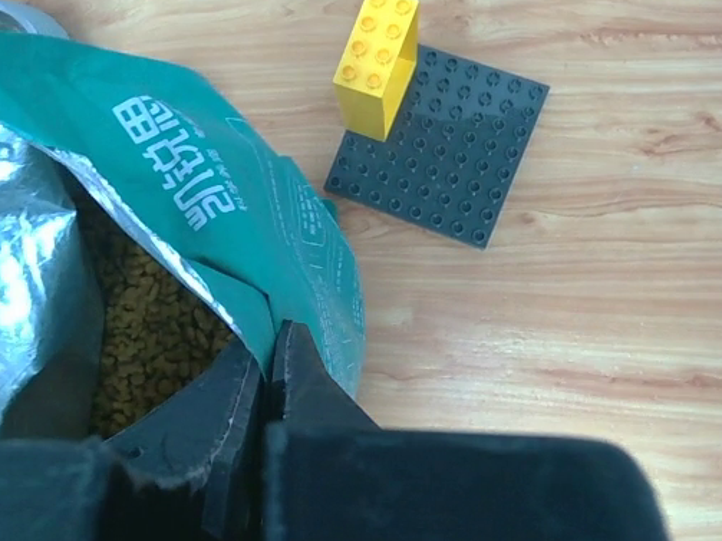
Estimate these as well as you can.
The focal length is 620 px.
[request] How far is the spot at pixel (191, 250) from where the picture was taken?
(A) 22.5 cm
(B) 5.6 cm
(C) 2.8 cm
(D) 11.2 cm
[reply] D
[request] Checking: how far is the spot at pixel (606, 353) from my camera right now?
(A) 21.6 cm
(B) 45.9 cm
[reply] B
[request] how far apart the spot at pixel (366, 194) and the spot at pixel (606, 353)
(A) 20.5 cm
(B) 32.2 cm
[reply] A
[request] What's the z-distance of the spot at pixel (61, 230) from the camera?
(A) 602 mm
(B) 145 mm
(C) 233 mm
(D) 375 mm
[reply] B
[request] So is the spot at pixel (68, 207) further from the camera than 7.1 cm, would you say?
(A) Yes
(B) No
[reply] A
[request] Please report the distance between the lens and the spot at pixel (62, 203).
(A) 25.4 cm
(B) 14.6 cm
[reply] B
